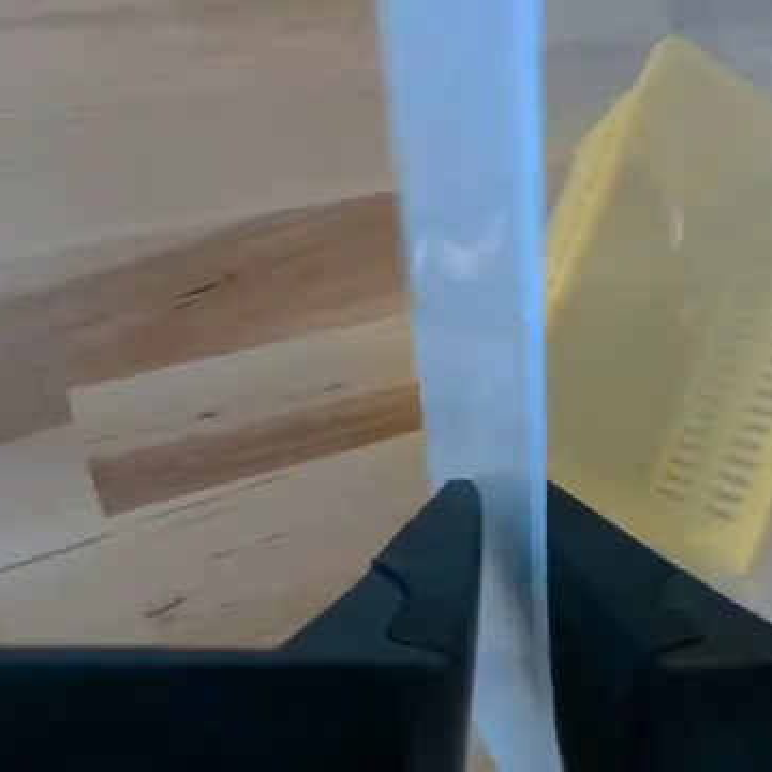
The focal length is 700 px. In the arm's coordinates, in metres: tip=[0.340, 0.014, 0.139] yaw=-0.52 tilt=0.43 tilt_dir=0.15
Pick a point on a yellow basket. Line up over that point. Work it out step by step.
Yellow basket: at (717, 221)
Spot straight below the gripper: (336, 410)
Gap right in the picture ≈ 0.162 m
Gap up in the picture ≈ 0.075 m
Picture right, in the arm's axes = (cos(yaw), sin(yaw)) = (cos(-0.52), sin(-0.52)) = (0.868, -0.497)
Picture up, in the arm's axes = (-sin(yaw), cos(yaw)) = (0.497, 0.868)
Move = gap right · picture right + gap up · picture up = 0.162 · (0.868, -0.497) + 0.075 · (0.497, 0.868) = (0.178, -0.015) m
New position = tip + move = (0.340, 0.014) + (0.178, -0.015) = (0.518, -0.001) m
Distance to move = √(0.178² + (-0.015)²) = 0.179 m
Lined up already (within 0.02 m)? 0.179 ≥ 0.02, so no
